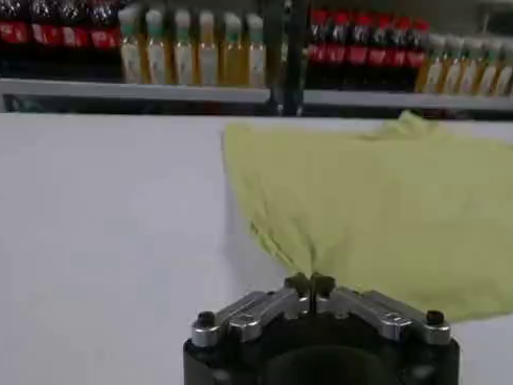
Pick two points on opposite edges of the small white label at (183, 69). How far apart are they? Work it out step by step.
Real size: about 10.6 cm
Endpoints: (183, 46), (184, 83)
Apparent size = sqrt((184 - 183)^2 + (83 - 46)^2) = 37 px
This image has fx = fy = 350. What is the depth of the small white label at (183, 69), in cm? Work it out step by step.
Depth = focal length * real size / apparent size = 350 * 10.6 / 37 = 100.3 cm
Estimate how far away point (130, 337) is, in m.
0.213
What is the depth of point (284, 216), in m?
0.341
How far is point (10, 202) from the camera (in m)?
0.324
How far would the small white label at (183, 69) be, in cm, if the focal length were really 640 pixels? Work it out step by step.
Depth = focal length * real size / apparent size = 640 * 10.6 / 37 = 183.4 cm
